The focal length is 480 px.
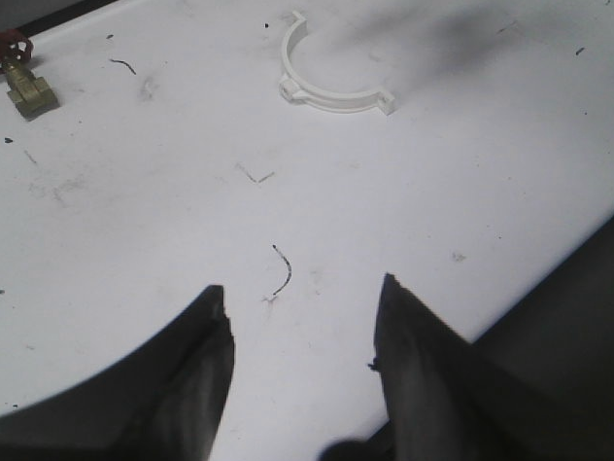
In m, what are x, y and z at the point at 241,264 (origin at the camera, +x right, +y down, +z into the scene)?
(-0.052, 0.026, 0.378)

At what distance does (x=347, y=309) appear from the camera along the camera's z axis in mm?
364

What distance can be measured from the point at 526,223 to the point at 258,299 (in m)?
0.232

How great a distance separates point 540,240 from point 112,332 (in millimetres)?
343

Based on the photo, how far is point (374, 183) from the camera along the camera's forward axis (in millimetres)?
417

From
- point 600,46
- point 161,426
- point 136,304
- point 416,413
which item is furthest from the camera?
point 600,46

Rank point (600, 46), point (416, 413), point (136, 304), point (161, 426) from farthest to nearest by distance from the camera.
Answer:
point (600, 46)
point (136, 304)
point (416, 413)
point (161, 426)

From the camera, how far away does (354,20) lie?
508 millimetres

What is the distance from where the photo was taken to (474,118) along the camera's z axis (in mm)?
454

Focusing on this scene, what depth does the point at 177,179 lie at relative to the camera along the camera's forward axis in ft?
1.350

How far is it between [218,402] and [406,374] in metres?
0.041

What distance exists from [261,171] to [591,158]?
301 millimetres

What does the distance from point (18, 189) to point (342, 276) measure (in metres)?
0.279

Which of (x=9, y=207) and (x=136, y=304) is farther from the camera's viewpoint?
(x=9, y=207)

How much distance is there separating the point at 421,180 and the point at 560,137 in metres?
0.146

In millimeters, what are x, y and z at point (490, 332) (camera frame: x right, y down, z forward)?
(137, 76, 361)

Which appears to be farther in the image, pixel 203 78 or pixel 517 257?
pixel 203 78

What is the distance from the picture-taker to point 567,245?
395 mm

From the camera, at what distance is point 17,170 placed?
409mm

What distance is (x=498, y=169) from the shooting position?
16.85 inches

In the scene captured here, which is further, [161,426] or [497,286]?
[497,286]

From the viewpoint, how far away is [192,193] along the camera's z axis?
0.406 meters

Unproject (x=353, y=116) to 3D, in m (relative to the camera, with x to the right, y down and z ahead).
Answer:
(0.044, -0.109, 0.449)
